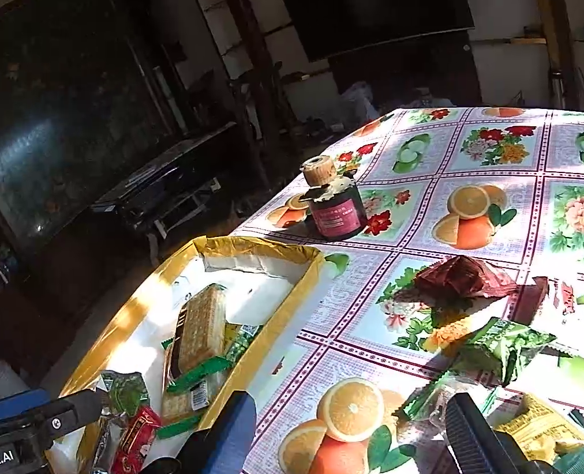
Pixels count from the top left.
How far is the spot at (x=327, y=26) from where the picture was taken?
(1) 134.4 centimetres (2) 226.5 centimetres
(2)

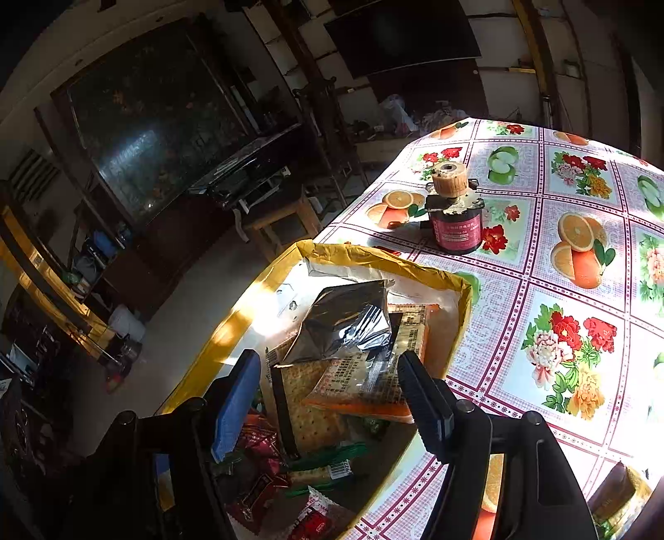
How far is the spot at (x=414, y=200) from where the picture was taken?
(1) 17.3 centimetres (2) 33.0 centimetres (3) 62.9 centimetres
(2)

